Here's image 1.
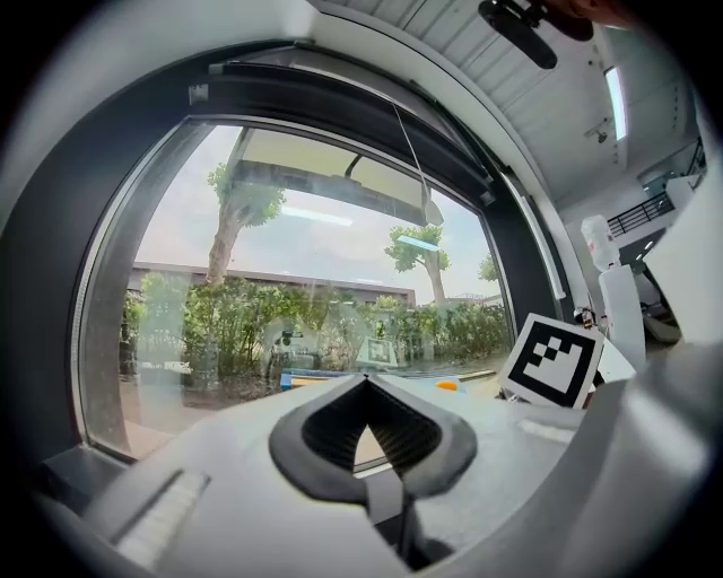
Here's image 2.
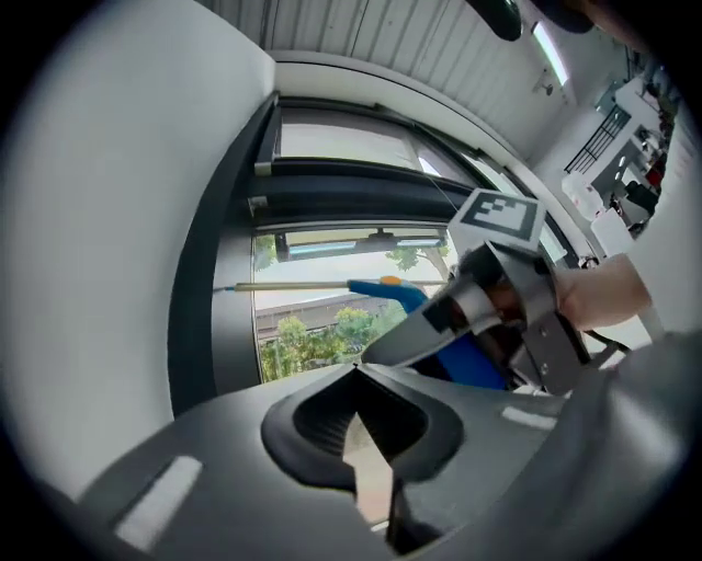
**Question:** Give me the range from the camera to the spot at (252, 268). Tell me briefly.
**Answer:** 0.250 m, roughly.

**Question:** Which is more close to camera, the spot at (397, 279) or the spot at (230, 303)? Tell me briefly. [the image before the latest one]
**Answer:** The spot at (230, 303) is closest.

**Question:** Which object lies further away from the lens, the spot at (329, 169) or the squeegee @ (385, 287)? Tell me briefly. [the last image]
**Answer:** The spot at (329, 169) is the more distant one.

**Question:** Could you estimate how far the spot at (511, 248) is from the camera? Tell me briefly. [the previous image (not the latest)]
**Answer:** Depth: 0.421 m.

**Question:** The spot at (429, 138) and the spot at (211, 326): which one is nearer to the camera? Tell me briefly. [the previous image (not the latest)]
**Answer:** The spot at (211, 326) is nearer.

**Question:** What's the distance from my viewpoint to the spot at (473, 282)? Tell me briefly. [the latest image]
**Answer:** It's roughly 0.096 m from the lens.

